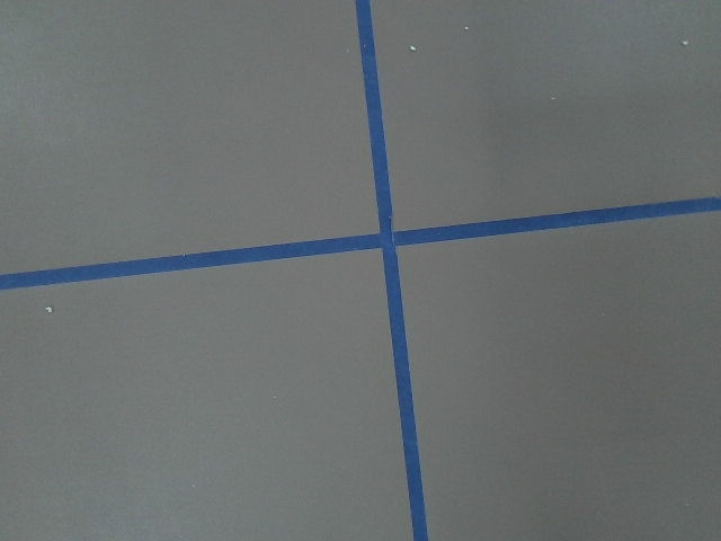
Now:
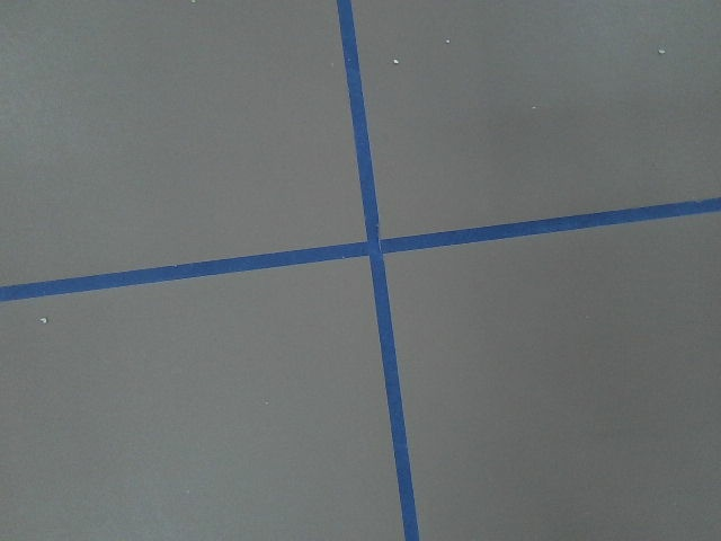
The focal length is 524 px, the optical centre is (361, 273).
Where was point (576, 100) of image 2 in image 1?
[596, 92]
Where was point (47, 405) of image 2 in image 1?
[52, 395]
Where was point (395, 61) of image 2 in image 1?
[412, 48]
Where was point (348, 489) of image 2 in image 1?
[357, 485]
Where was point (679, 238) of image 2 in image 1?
[699, 235]
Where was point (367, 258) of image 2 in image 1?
[380, 250]
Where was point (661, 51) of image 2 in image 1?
[685, 42]
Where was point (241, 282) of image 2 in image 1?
[251, 273]
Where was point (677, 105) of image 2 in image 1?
[700, 98]
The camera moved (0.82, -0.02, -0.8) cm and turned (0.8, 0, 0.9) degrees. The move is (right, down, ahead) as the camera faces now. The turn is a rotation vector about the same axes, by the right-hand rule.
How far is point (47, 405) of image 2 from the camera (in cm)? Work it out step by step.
In image 1: (52, 395)
Lens distortion: small
Without the rotation = (52, 395) rotated by (-0.8, 0, -0.9) degrees = (53, 408)
Parallax in x = 53 - 47 = 6 px, too small to triangulate
Estimated depth: about 35.6 cm
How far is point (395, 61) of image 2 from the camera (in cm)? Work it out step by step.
In image 1: (412, 48)
Lens distortion: small
Without the rotation = (412, 48) rotated by (-0.8, 0, -0.9) degrees = (408, 56)
Parallax in x = 408 - 395 = 13 px
Pixels from centre = 408 - 361 = 47 px
Depth = (focal length * move right - pixels from centre * move ahead) / parallax = (524 * 0.82 - 47 * (-0.8)) / 13 = (429.68 - (-37.6)) / 13 = 467.28 / 13 = 35.9 cm
